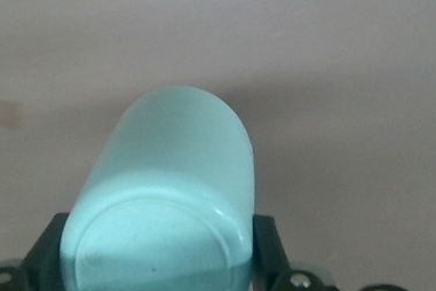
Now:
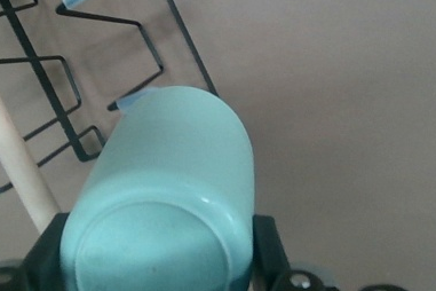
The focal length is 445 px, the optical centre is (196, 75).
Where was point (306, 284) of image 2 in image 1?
on the gripper
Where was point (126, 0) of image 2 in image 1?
out of view
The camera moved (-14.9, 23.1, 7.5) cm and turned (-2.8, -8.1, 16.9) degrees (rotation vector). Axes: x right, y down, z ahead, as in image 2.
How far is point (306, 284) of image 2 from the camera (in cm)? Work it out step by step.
In image 1: it moves with the camera, so can't triangulate
Estimated depth ≈ 11.1 cm
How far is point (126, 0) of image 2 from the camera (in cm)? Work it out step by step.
In image 1: out of view, so can't triangulate
Estimated depth ≈ 35.9 cm
